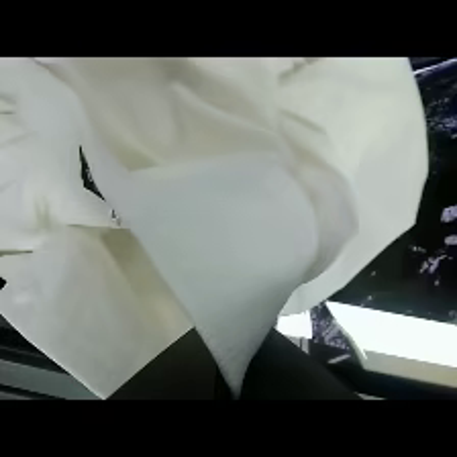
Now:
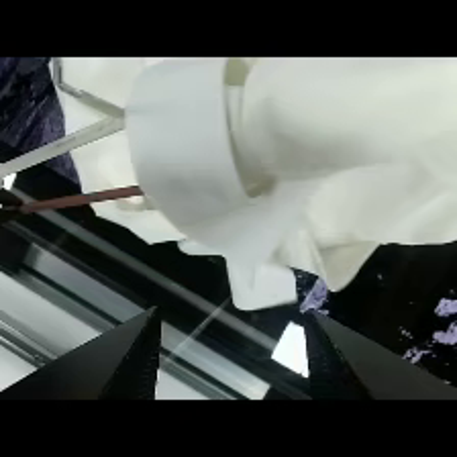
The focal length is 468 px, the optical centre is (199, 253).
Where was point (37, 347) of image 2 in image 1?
out of view
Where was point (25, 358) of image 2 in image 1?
out of view
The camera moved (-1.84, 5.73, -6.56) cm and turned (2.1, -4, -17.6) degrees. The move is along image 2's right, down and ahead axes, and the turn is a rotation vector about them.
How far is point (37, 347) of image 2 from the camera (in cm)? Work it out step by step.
Match in image 1: out of view, so can't triangulate
Depth by eye ≈ 52.1 cm
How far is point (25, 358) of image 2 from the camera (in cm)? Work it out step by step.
Match in image 1: out of view, so can't triangulate
Depth by eye ≈ 51.9 cm
